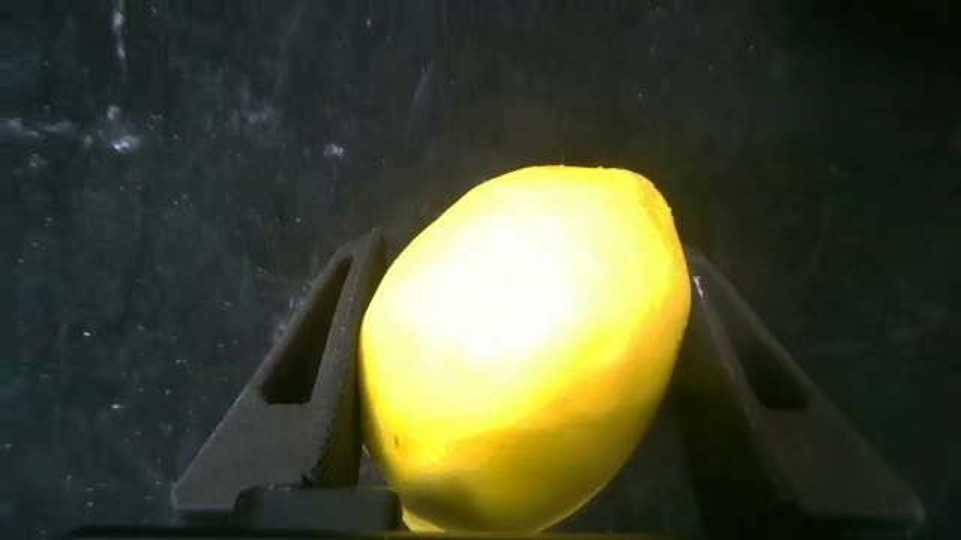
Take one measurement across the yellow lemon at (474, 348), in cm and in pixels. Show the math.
True size ≈ 6.0 cm
Edge pixels: (361, 348), (677, 348)
Size in the image = 677 - 361 = 316 px
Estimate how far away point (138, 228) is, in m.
0.149
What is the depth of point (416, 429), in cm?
8.3
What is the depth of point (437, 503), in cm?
8.5
